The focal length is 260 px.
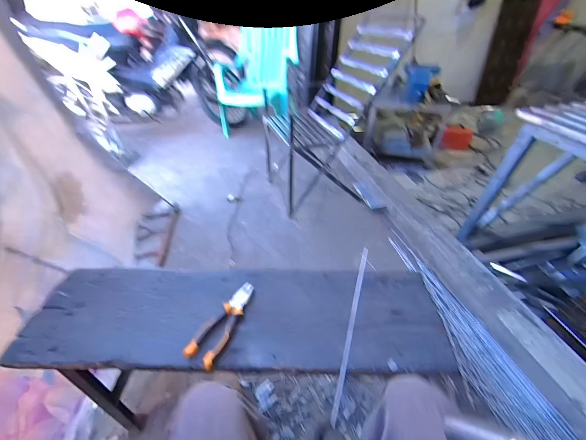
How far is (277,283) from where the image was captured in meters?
0.653

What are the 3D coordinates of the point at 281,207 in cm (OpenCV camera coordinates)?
(-6.7, -7.3, 151.8)

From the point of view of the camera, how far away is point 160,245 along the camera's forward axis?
1301 millimetres

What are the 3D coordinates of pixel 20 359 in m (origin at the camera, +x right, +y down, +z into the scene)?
(-0.560, 0.287, 0.524)

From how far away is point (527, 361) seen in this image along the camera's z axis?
0.826m

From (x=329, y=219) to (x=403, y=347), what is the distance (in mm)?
973

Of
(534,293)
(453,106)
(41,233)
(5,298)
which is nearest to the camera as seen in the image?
(5,298)

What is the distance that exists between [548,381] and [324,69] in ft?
6.776

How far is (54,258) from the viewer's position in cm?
85.0

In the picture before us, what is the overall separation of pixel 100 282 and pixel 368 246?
1.183 metres

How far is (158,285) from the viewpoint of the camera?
0.671 m

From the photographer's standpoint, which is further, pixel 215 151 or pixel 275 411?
pixel 215 151

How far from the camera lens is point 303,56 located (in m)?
2.082

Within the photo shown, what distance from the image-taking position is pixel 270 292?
63.5 cm

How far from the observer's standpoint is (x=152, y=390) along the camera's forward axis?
0.837 metres

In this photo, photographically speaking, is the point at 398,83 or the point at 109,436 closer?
the point at 109,436

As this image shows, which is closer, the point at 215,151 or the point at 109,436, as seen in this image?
the point at 109,436

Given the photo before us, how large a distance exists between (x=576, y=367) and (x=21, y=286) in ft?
5.578

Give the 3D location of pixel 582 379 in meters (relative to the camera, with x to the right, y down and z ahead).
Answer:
(0.859, 0.474, 0.757)

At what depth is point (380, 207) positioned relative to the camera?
1448mm

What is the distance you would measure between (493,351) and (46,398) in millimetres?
1405

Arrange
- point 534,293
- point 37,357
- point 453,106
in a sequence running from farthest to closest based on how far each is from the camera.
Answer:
point 453,106 → point 534,293 → point 37,357

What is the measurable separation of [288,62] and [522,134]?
175.4cm
